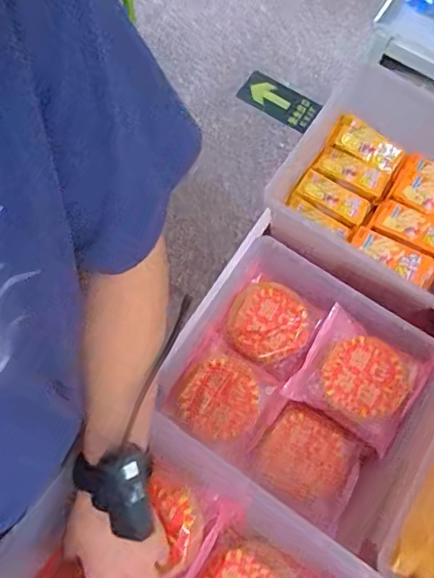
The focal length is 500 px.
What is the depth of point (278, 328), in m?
0.66
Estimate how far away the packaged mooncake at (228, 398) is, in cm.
64.2
